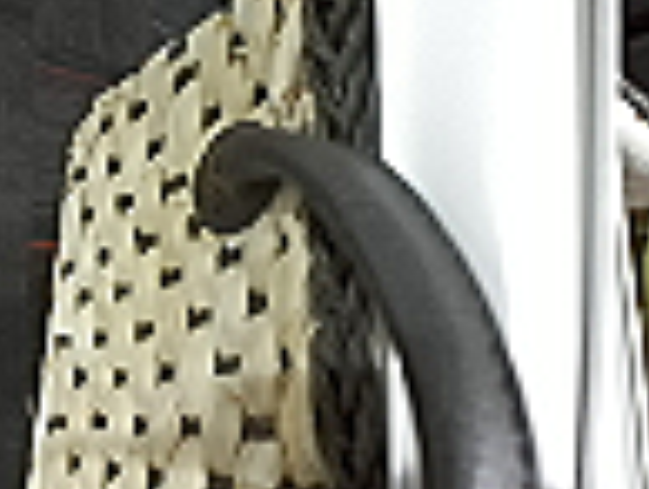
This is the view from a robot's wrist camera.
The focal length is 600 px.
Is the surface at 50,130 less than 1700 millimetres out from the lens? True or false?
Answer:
true
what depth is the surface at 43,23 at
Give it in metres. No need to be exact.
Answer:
The depth is 1.07 metres.
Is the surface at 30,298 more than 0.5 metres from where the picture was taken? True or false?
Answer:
true
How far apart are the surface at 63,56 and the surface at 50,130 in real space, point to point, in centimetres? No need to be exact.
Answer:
Estimated: 15 centimetres.
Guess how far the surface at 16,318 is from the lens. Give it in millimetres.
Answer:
905 millimetres.
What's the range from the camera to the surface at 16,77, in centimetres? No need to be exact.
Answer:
Looks like 101 centimetres.
